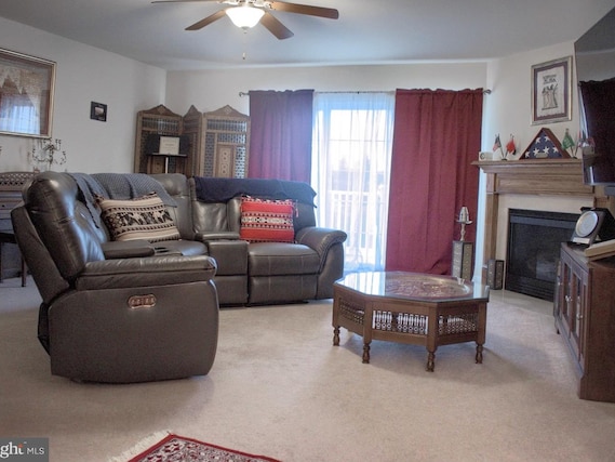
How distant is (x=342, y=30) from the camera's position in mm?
4506

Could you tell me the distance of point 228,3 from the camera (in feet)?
12.9

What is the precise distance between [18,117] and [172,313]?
3352mm

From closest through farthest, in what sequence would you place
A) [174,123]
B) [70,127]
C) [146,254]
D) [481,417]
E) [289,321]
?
1. [481,417]
2. [146,254]
3. [289,321]
4. [70,127]
5. [174,123]

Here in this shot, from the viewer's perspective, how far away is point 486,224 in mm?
5197

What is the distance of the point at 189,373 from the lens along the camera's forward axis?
96.8 inches

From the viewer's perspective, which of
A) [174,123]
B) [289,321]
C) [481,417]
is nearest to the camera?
[481,417]

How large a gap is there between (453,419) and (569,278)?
146 centimetres

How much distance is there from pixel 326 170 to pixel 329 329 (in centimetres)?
282

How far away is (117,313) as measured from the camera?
232cm

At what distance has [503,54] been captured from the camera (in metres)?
5.09

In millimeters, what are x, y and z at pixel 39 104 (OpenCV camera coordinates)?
(-2395, -1131, 4970)

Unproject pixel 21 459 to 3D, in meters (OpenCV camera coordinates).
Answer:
(-0.87, 0.69, 1.69)

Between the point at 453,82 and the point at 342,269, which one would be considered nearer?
the point at 342,269

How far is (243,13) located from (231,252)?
1.59m

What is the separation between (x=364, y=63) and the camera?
5714 millimetres

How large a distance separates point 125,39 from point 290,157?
1.99 m

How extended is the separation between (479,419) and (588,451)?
0.40m

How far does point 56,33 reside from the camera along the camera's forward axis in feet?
16.5

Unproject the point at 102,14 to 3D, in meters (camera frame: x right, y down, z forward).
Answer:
(-1.61, -1.70, 4.36)

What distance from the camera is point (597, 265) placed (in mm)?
2440

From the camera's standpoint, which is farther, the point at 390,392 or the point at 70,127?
the point at 70,127

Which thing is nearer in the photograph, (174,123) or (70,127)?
(70,127)
